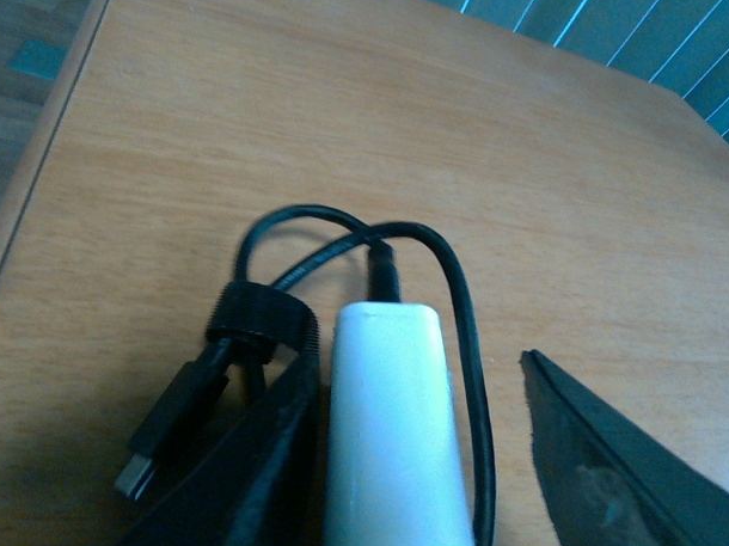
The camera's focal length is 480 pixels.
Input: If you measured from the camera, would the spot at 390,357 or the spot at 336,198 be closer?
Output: Looks like the spot at 390,357.
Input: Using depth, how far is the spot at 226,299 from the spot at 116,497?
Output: 1.8 inches
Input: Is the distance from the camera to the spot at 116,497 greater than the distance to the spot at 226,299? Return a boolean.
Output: False
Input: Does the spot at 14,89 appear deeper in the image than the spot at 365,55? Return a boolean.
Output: True
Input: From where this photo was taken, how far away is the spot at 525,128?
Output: Approximately 11.1 inches.
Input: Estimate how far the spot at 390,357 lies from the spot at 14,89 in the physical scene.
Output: 42.5 inches
